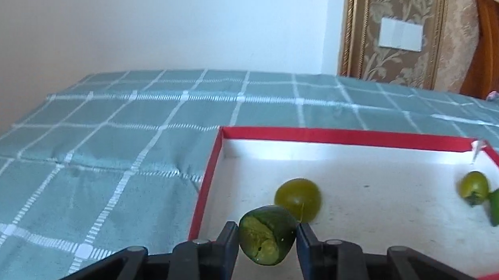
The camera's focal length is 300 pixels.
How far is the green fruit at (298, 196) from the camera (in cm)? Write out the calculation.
Actual size ≈ 3.3 cm
Opposite edges: (282, 184), (318, 210)
Size in the image = sqrt((318 - 282)^2 + (210 - 184)^2) = 44 px
Depth = focal length * actual size / size in the image = 300 * 3.3 / 44 = 22.5 cm
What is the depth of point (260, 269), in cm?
18.2
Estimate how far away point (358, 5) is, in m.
0.707
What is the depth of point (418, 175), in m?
0.284
